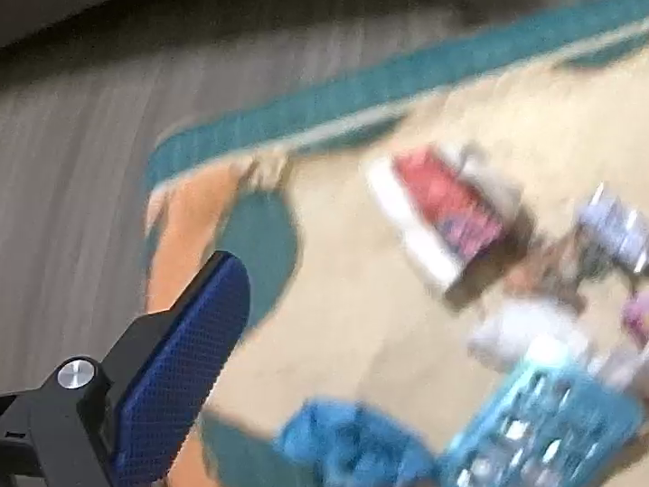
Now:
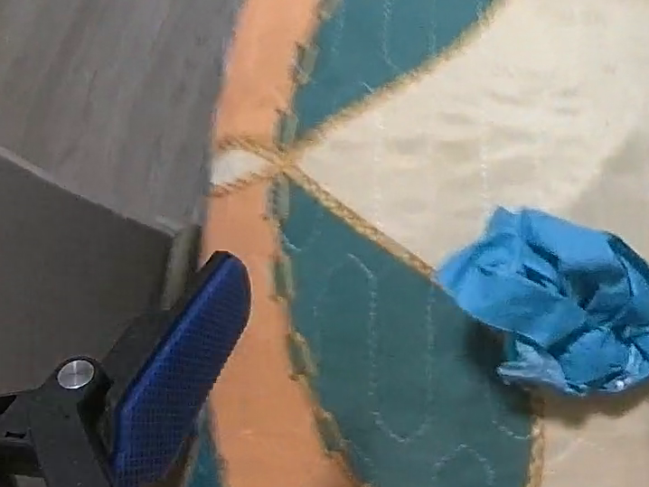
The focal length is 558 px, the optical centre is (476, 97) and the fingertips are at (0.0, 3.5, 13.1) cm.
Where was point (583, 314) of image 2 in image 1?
[353, 451]
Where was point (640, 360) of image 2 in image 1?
[406, 470]
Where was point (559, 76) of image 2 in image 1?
[337, 312]
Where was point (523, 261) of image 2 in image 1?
[310, 427]
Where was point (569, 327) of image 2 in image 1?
[346, 459]
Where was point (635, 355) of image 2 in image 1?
[403, 468]
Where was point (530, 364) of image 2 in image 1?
[332, 483]
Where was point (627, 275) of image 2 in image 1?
[369, 425]
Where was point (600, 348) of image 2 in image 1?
[375, 467]
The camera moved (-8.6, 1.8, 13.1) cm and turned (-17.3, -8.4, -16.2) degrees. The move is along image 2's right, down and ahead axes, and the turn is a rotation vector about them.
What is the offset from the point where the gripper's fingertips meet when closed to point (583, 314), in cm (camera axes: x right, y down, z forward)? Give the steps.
In image 1: (353, 451)
Lens distortion: too large to triangulate
Depth ≈ 14.1 cm
Right of the camera ≈ 2.9 cm
Down from the camera ≈ 5.9 cm
From the fingertips = (right, down, depth) - fingertips = (2.9, 5.9, 14.1) - (0.0, 3.5, 13.1) = (2.9, 2.4, 1.0) cm
Would the fingertips close on that exact spot? no
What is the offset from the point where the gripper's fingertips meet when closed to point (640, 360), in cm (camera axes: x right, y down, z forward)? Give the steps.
In image 1: (406, 470)
Lens distortion: too large to triangulate
Depth ≈ 14.8 cm
Right of the camera ≈ 4.9 cm
Down from the camera ≈ 7.8 cm
From the fingertips = (right, down, depth) - fingertips = (4.9, 7.8, 14.8) - (0.0, 3.5, 13.1) = (4.9, 4.3, 1.7) cm
Would the fingertips close on that exact spot? no
